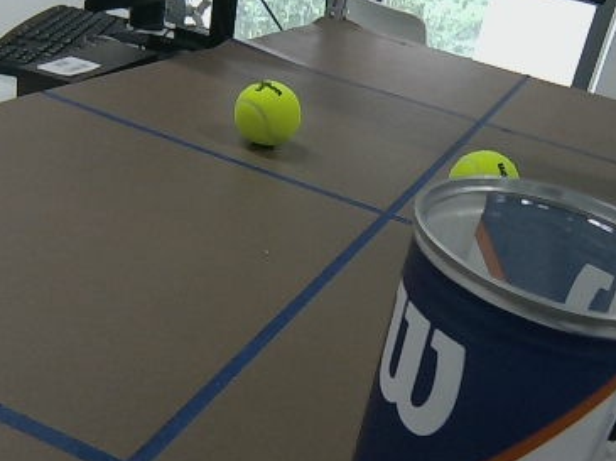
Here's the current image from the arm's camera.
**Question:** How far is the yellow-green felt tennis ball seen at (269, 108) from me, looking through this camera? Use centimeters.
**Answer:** It's 78.3 cm away.

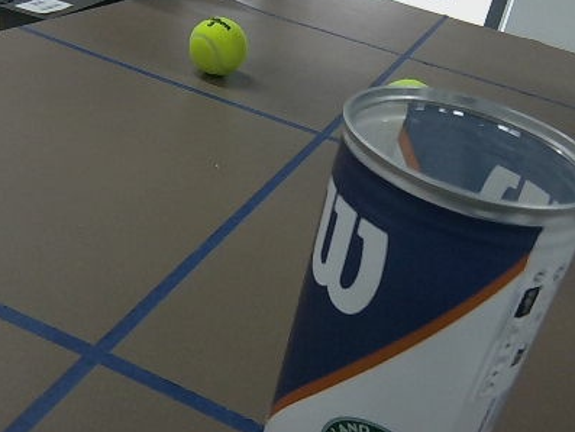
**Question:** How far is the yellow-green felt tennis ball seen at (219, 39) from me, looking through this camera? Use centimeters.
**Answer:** It's 76.6 cm away.

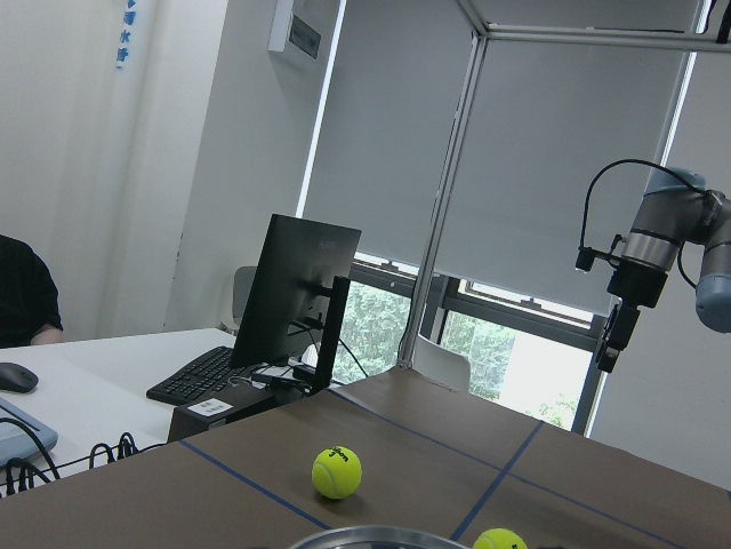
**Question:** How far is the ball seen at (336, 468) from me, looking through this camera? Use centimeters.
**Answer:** It's 70.2 cm away.

